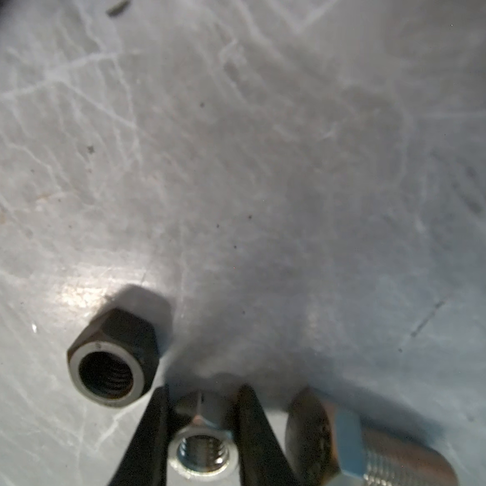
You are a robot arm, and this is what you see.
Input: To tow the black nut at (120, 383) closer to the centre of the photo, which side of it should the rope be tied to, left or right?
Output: Right
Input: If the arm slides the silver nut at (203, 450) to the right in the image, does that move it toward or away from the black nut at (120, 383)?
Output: Away from
